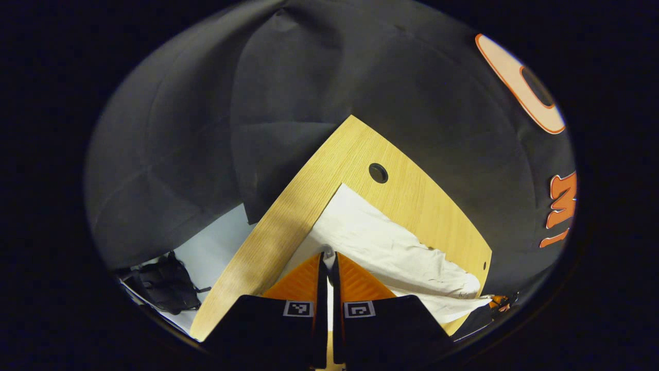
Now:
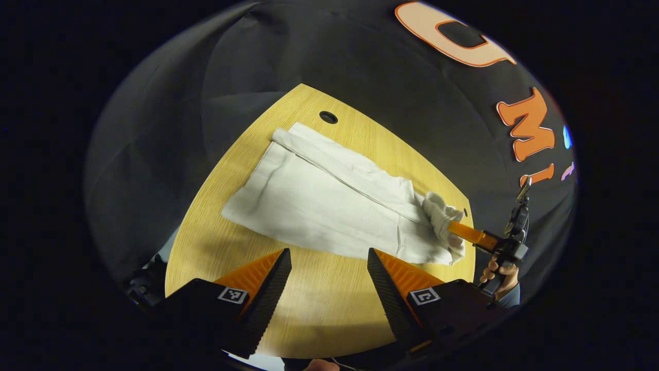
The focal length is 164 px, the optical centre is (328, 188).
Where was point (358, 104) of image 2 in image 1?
[414, 152]
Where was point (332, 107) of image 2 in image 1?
[383, 157]
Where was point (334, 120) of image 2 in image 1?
[384, 178]
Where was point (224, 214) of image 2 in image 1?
hidden
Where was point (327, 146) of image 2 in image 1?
[371, 220]
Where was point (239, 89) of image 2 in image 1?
[275, 119]
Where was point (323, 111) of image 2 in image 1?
[373, 163]
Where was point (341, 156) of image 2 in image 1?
[383, 234]
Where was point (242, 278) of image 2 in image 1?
on the gripper
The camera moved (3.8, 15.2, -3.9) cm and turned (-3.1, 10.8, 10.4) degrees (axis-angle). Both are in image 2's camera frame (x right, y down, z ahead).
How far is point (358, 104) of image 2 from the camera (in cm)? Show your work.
Match in image 1: (414, 152)
Lens distortion: too large to triangulate
Depth ≈ 50.1 cm
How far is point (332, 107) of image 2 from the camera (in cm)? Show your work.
Match in image 1: (383, 157)
Lens distortion: too large to triangulate
Depth ≈ 47.7 cm
